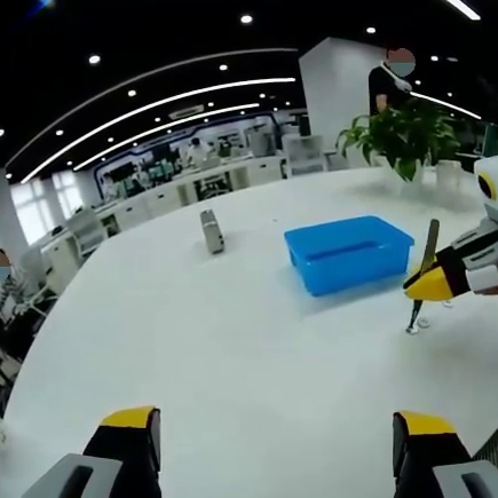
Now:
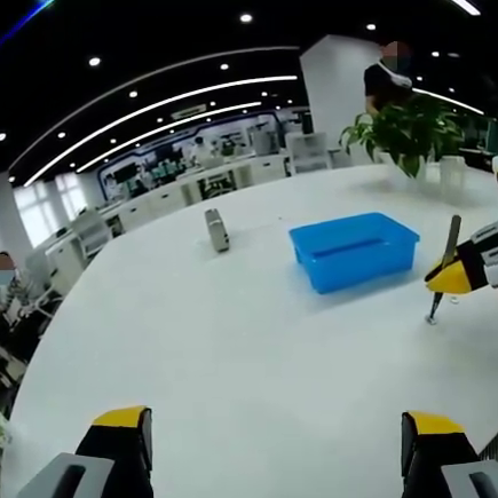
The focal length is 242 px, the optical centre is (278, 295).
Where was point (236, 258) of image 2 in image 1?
[232, 259]
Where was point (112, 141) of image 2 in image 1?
[110, 140]
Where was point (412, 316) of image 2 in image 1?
[406, 320]
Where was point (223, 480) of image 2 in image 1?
[216, 481]
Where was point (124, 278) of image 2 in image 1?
[118, 278]
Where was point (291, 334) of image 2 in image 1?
[284, 337]
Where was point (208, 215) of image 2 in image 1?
[204, 216]
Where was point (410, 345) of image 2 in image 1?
[403, 348]
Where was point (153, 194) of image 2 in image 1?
[150, 193]
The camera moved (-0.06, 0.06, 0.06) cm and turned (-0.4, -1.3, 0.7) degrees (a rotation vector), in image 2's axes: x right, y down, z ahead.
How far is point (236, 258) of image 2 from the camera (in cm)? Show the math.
In image 1: (232, 259)
Lens distortion: small
Corrected for the turn = (232, 259) rotated by (0.4, 1.3, -0.7) degrees = (237, 258)
Parallax in x = 237 - 236 = 1 px, too small to triangulate
Depth ≈ 44.9 cm
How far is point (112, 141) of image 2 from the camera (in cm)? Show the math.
In image 1: (110, 140)
Lens distortion: too large to triangulate
Depth ≈ 374.2 cm
